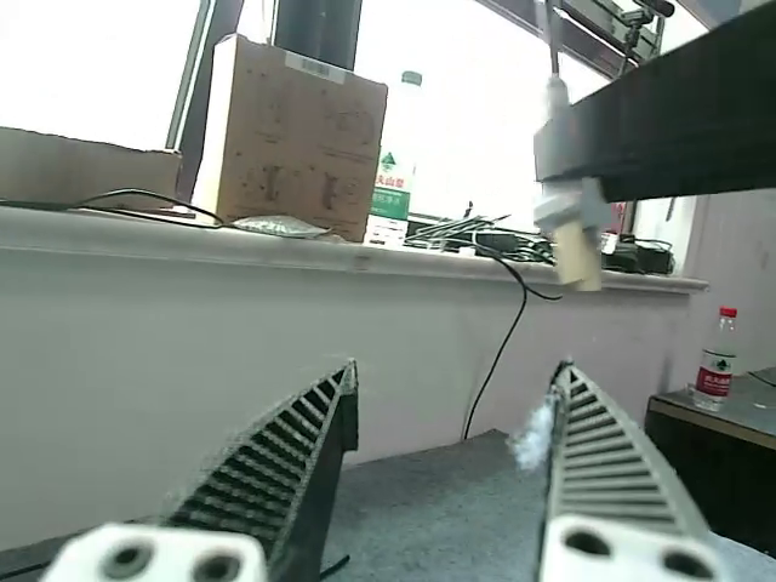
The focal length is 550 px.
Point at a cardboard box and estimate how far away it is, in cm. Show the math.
Location: (290, 140)
Opposite edges: (208, 122), (378, 153)
Apparent size = sqrt((378 - 208)^2 + (153 - 122)^2) = 173 px
Physical size ≈ 18.9 cm
Depth = focal length * physical size / apparent size = 550 * 18.9 / 173 = 60.1 cm
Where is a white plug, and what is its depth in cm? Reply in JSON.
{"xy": [566, 218], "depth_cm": 12.9}
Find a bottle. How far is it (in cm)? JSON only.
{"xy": [395, 170], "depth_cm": 73.5}
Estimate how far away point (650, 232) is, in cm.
136.1
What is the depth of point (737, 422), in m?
1.133
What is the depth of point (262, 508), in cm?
8.7
